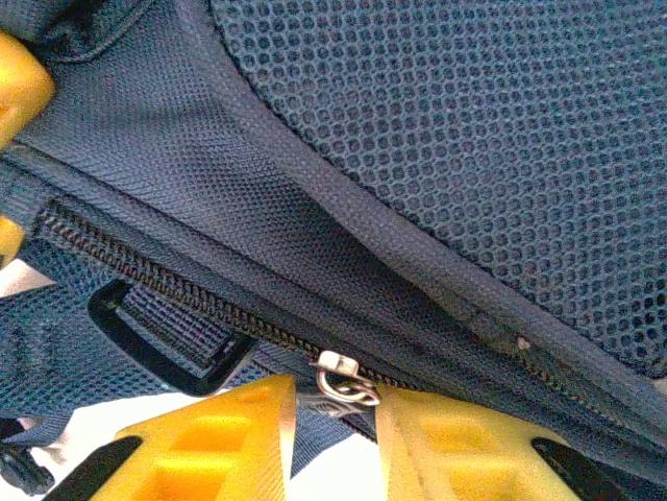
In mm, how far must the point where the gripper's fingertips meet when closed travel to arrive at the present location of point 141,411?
142

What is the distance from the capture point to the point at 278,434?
7.2 cm

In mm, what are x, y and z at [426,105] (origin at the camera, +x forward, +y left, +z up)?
(77, -18, 27)

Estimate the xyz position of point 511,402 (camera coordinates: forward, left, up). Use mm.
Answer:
(86, -38, -33)

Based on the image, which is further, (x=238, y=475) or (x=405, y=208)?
(x=405, y=208)

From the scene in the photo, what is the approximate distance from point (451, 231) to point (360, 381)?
0.039 metres

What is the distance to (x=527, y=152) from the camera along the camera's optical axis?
0.261 feet

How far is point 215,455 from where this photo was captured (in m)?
0.060

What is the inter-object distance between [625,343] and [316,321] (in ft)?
0.202

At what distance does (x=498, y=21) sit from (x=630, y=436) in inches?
3.50

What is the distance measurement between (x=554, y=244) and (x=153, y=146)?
0.088 m

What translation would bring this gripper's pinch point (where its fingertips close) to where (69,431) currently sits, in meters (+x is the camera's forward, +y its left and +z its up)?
(0.109, 0.132, -0.057)

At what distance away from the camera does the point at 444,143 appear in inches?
3.04

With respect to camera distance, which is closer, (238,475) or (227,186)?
(238,475)

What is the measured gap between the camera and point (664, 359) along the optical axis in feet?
0.246

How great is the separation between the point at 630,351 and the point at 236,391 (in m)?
0.077

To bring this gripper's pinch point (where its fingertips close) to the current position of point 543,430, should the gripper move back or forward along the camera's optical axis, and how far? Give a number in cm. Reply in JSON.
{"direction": "back", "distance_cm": 2.7}

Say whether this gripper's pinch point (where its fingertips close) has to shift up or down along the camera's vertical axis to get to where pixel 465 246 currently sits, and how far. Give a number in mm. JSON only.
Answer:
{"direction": "up", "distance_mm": 35}

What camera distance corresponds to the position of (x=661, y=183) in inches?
3.18

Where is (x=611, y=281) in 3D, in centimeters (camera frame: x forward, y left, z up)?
(7.9, -5.5, -0.6)

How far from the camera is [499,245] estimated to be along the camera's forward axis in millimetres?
78

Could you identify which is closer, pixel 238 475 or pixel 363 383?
pixel 238 475

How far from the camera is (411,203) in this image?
3.02 inches

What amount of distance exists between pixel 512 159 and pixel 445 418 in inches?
1.98

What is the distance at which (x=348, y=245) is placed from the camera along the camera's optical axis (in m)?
0.093
